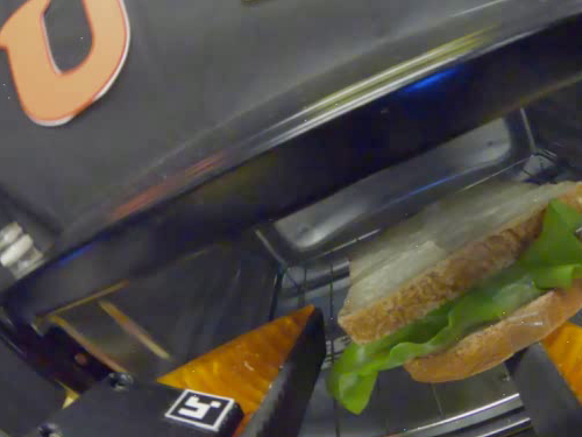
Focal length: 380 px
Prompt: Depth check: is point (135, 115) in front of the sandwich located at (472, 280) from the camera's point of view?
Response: nope

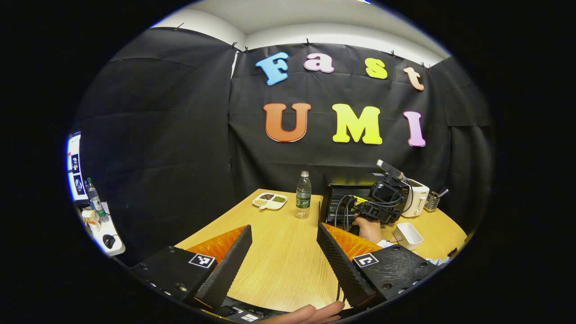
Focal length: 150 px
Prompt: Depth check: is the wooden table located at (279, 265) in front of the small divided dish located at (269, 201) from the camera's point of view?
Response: yep

